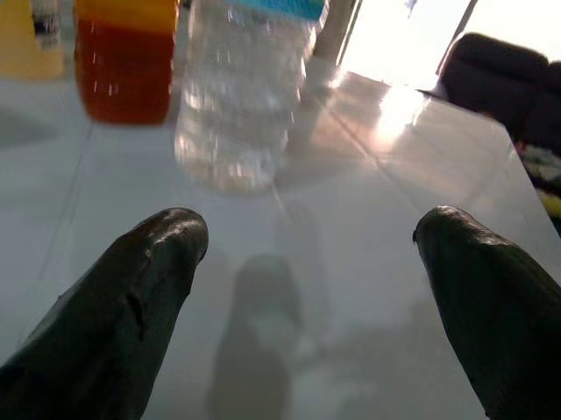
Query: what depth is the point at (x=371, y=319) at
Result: Measured from the camera, the point at (x=371, y=319) is 153mm away.
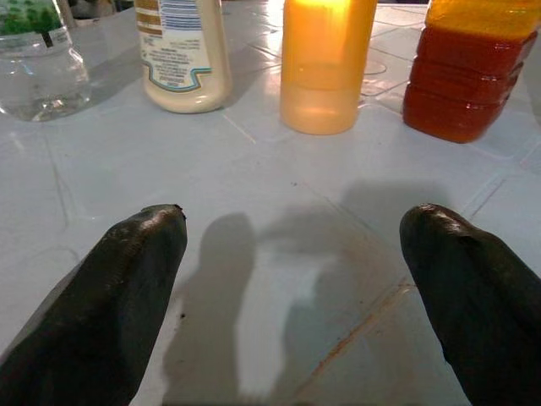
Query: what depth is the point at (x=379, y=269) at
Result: Measured from the camera, the point at (x=379, y=269) is 134mm away.
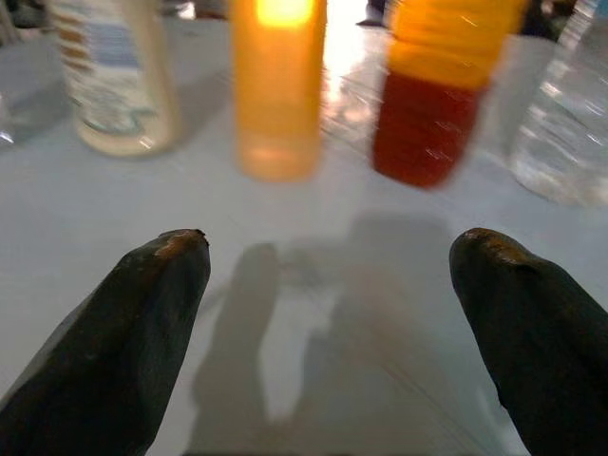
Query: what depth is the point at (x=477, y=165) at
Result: Measured from the camera, the point at (x=477, y=165) is 246mm away.
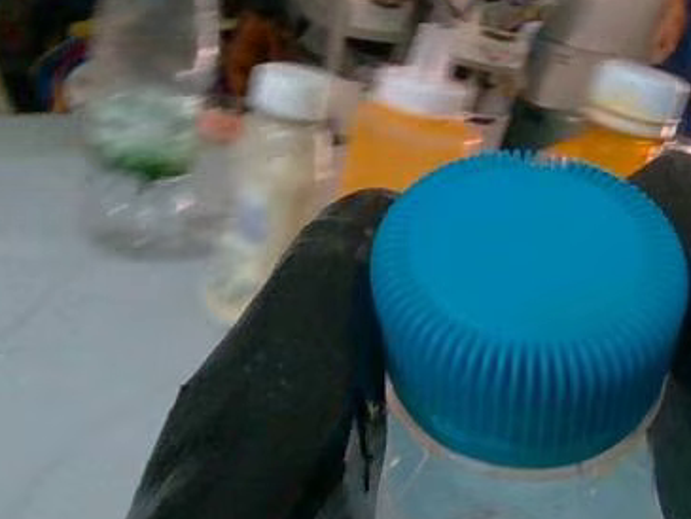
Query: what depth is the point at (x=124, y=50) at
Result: Measured from the camera, the point at (x=124, y=50) is 409mm away.
